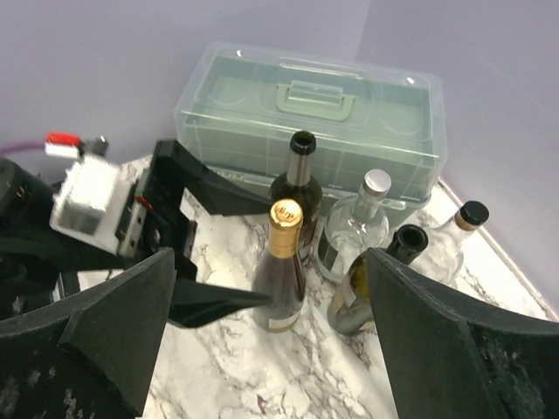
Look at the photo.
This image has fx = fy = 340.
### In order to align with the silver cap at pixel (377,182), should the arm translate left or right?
Right.

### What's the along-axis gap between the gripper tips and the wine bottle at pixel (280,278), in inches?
4.0 inches.

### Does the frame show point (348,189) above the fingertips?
Yes.

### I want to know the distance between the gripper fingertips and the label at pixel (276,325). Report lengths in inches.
14.4 inches.

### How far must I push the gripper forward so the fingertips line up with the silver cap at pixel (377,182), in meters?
0.211 meters.

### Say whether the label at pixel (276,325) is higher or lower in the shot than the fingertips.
Lower.

